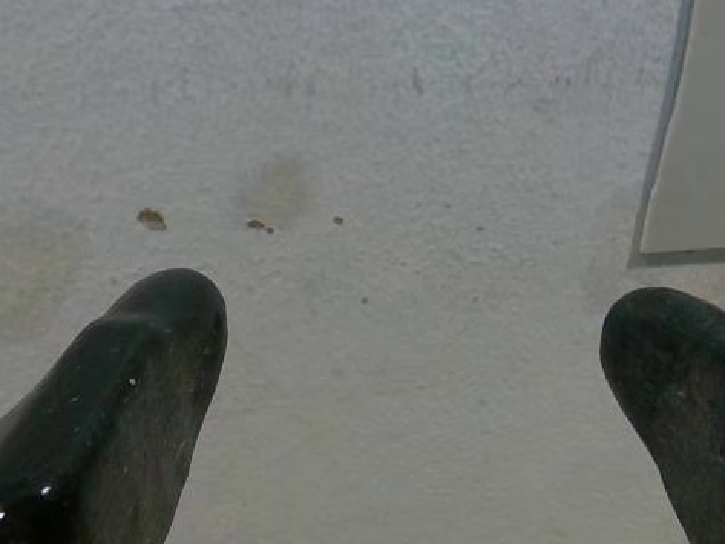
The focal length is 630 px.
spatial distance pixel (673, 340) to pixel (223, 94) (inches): 6
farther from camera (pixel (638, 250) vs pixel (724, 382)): pixel (638, 250)
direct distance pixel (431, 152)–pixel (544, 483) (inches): 7
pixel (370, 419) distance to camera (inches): 10
